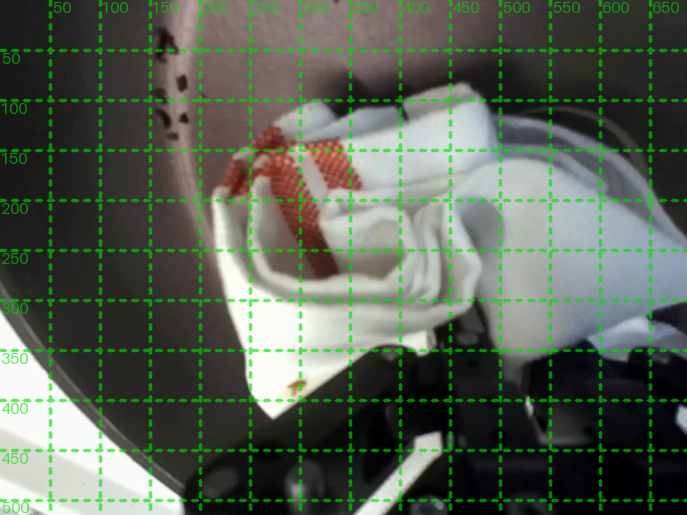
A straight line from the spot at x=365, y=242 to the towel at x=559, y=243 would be 5.2 centimetres long.
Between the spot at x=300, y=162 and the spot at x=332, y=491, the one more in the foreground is the spot at x=332, y=491.
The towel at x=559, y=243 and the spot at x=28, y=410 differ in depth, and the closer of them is the towel at x=559, y=243.
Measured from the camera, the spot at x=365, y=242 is 14.6 centimetres away.
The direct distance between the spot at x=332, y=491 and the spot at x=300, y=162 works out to 8.8 centimetres.
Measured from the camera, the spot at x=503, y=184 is 13.4 centimetres away.
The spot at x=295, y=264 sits 15.2 centimetres from the camera.
